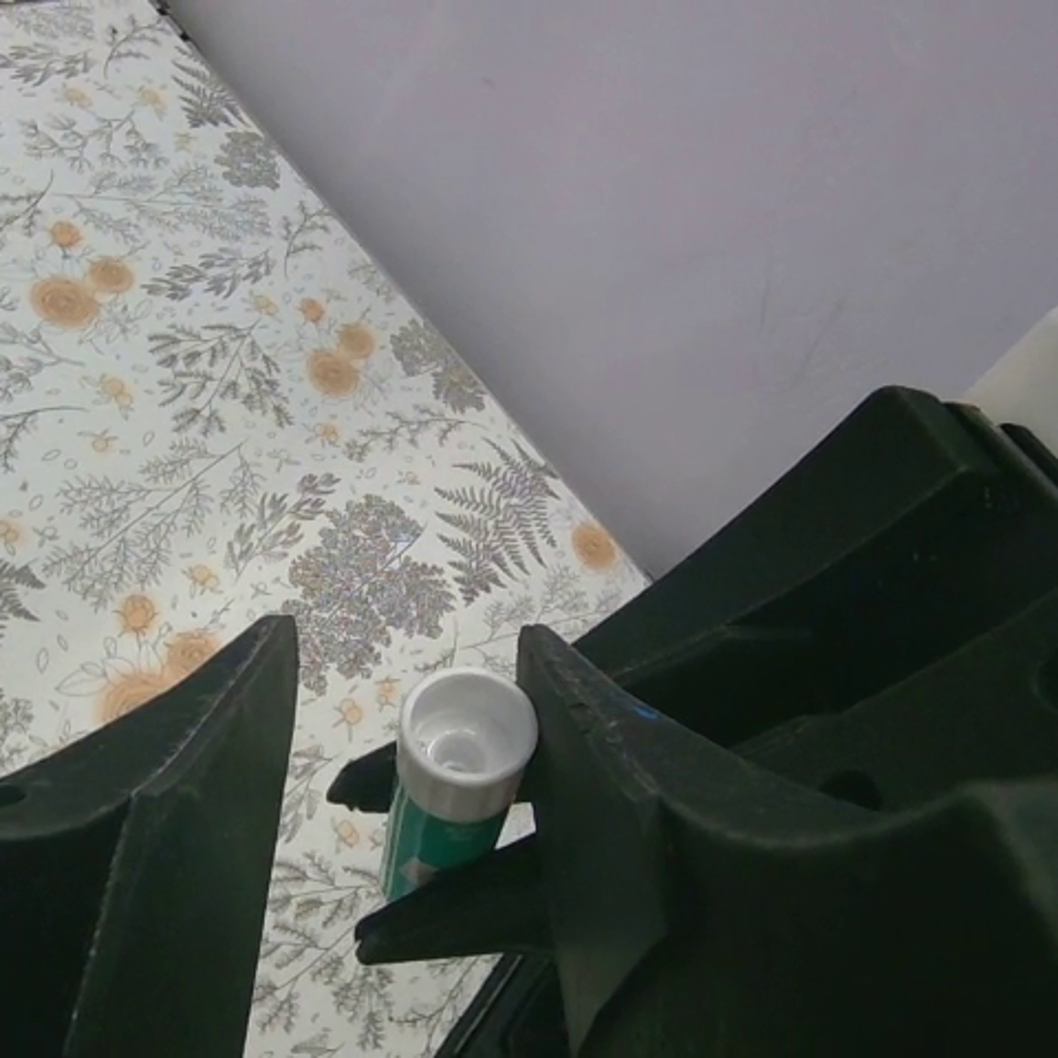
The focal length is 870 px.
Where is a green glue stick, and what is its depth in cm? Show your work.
Position in the image: (466, 739)
Endpoints: (398, 779), (514, 793)
Apparent size = √((514 - 398)² + (793 - 779)²) = 117 px
True size ≈ 1.7 cm
Distance from the camera = focal length · true size / apparent size = 870 · 1.7 / 117 = 12.6 cm
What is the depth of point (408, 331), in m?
0.676
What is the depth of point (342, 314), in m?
0.650
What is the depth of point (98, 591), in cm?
46.9
